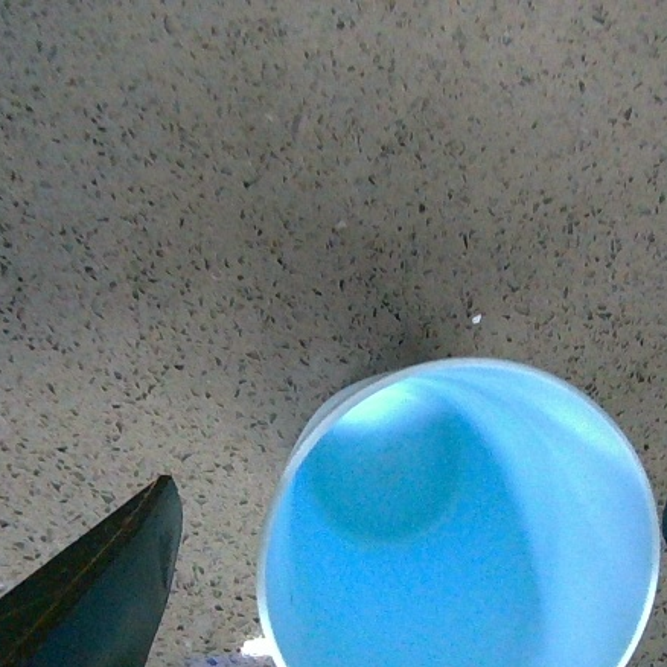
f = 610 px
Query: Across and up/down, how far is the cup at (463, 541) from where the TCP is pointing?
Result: 20 millimeters to the right and 60 millimeters down
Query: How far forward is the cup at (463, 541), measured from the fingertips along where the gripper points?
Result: 50 millimeters
